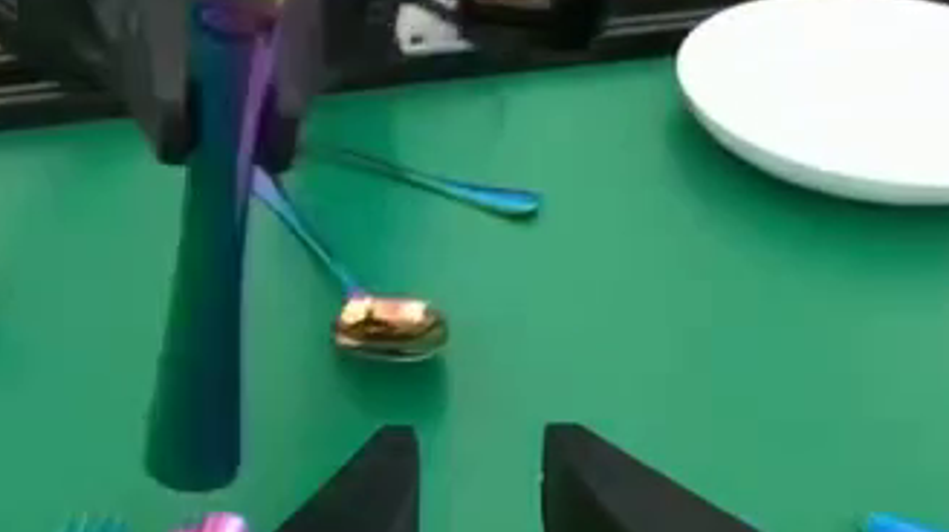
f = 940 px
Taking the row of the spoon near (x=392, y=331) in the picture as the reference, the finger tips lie below it.
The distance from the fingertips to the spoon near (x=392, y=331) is 24.6 cm.
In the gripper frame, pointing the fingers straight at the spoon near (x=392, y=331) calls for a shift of 1.2 cm left and 8.2 cm down.
